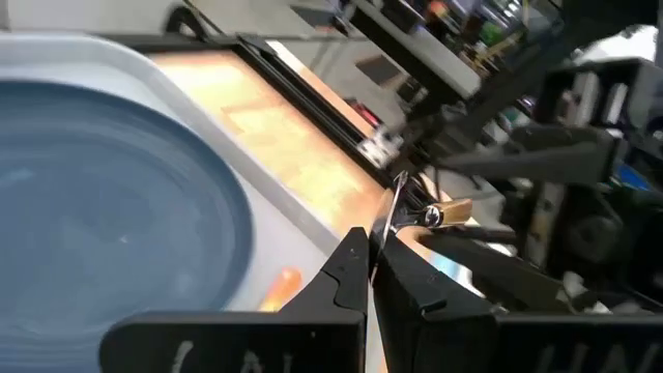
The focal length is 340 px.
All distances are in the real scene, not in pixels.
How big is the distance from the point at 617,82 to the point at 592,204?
63 millimetres

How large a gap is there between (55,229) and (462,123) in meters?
0.481

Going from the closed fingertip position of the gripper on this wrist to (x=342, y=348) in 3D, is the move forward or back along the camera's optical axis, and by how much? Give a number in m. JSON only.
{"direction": "back", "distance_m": 0.074}

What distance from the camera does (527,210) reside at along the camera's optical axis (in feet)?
0.647

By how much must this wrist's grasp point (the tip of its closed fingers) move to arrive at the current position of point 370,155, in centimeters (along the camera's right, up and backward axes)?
(5.2, 7.8, -47.3)

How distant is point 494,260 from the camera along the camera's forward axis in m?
0.177

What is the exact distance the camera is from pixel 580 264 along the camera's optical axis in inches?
7.03

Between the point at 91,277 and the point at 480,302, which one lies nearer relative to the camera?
the point at 480,302

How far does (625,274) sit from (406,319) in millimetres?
170

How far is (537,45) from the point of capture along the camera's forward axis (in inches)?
16.27

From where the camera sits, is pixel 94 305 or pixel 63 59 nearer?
pixel 94 305

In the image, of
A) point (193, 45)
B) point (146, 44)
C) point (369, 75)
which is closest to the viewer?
point (146, 44)

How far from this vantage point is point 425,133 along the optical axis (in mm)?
523

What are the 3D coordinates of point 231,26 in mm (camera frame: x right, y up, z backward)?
(-834, 1326, -2703)

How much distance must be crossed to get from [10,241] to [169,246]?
0.324 ft

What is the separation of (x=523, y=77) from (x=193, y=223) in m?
0.428

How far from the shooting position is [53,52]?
1.104 feet

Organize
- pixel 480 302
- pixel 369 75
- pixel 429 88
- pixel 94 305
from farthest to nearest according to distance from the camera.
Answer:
1. pixel 369 75
2. pixel 429 88
3. pixel 94 305
4. pixel 480 302

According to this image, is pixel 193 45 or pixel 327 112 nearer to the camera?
pixel 193 45

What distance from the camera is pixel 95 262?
0.801ft

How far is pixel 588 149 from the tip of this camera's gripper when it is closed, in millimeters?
129

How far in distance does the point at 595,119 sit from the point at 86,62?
462 mm

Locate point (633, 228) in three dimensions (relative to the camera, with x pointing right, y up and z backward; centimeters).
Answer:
(15.0, -1.9, -16.7)

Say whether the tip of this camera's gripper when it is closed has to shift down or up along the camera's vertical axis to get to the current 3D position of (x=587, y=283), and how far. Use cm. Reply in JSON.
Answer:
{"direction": "down", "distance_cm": 3.0}

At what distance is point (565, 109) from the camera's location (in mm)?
186

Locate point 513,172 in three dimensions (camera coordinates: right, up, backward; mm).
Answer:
(93, 9, -174)

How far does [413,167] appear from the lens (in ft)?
1.865
